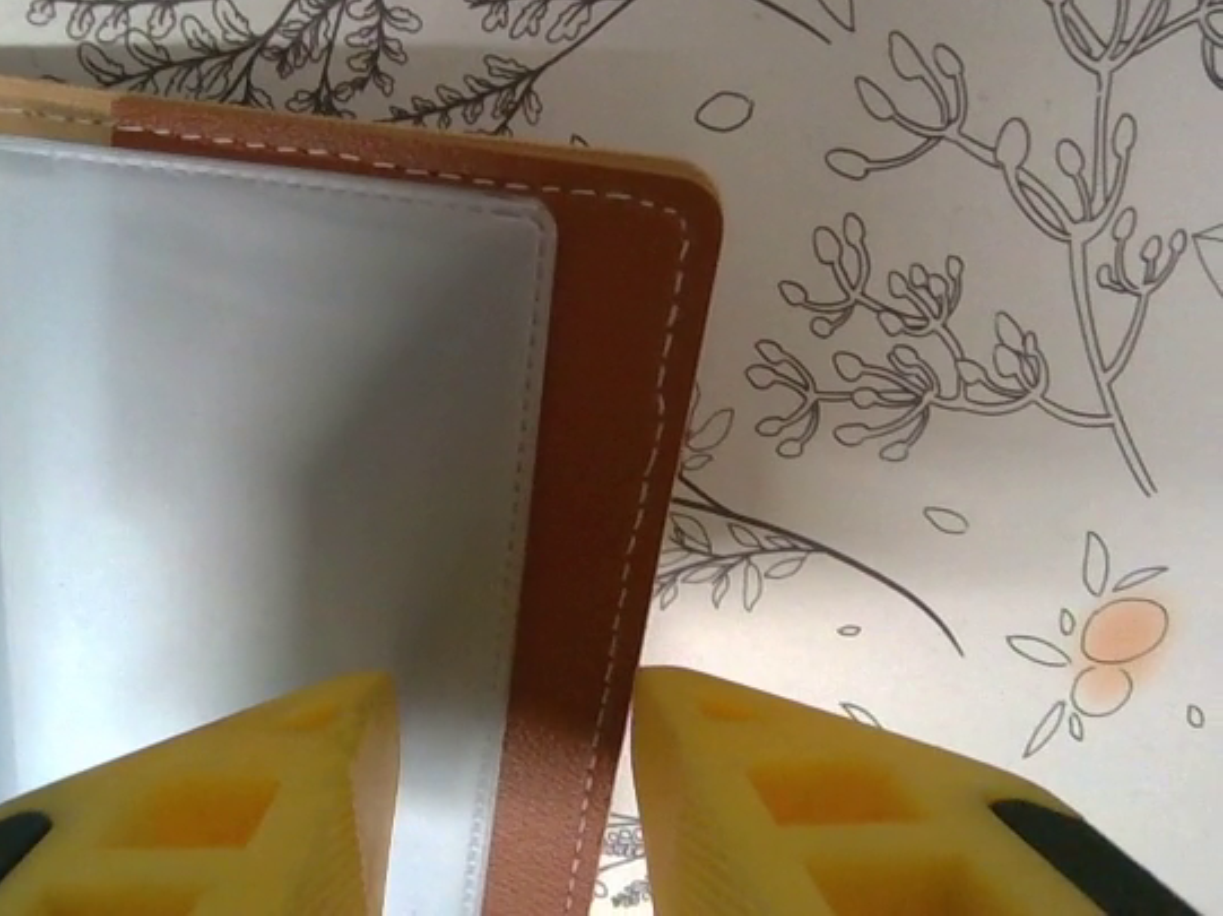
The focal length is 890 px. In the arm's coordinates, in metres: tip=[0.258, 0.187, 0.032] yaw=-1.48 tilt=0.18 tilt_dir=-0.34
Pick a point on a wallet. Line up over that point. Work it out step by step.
Wallet: at (252, 405)
Where the gripper would land: (510, 660)
Error right in the image ≈ -0.026 m
Error up in the image ≈ 0.032 m
Image right, in the arm's axes = (cos(yaw), sin(yaw)) = (cos(-1.48), sin(-1.48)) = (0.091, -0.996)
Image up, in the arm's axes = (-sin(yaw), cos(yaw)) = (0.996, 0.091)
Move = error right × image right + error up × image up = -0.026 × (0.091, -0.996) + 0.032 × (0.996, 0.091) = (0.030, 0.029) m
New position = tip + move = (0.258, 0.187) + (0.030, 0.029) = (0.288, 0.216) m
Length of the move = √(0.030² + 0.029²) = 0.042 m
Lined up before moving (within 0.02 m)? 0.042 ≥ 0.02, so no
